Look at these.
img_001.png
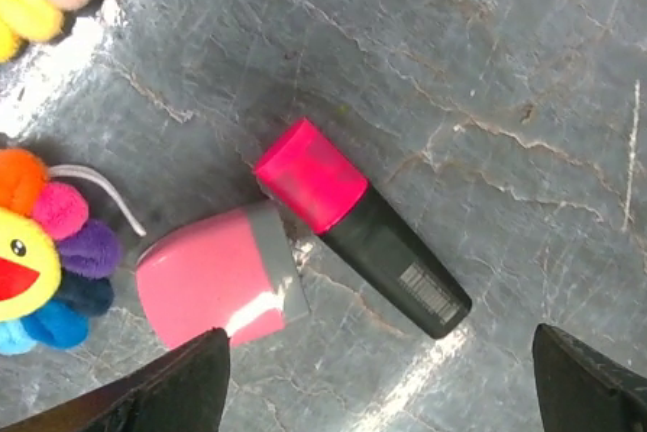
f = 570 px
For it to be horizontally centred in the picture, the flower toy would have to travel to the right.
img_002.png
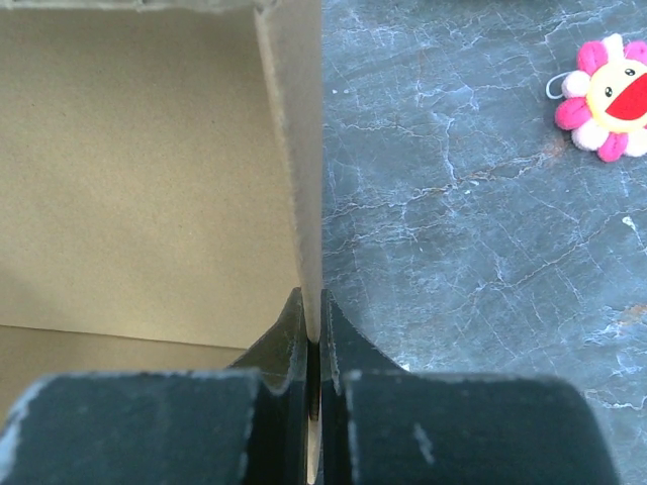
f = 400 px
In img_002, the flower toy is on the right.
